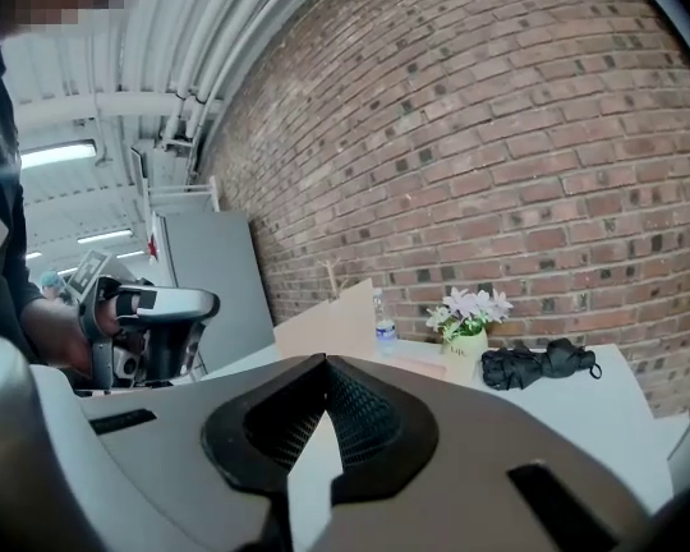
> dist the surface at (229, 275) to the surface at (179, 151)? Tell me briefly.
~1.750 m
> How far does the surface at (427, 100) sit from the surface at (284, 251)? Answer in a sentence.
That's roughly 0.938 m.
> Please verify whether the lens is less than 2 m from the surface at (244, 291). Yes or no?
yes
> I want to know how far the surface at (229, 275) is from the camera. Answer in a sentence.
The surface at (229, 275) sits about 1.004 m away.
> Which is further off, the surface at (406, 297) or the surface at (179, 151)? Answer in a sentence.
That would be the surface at (179, 151).
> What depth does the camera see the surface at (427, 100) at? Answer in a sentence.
The camera is 0.425 m from the surface at (427, 100).
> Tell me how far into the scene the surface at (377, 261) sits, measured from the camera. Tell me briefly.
About 0.699 m from the camera.
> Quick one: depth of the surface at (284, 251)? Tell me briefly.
1.041 m or so.
